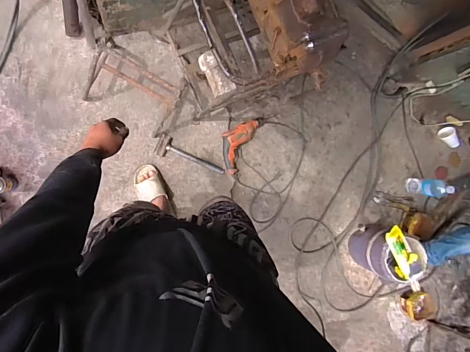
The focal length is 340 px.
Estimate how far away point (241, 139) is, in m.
1.539
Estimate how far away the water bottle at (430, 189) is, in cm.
157.8
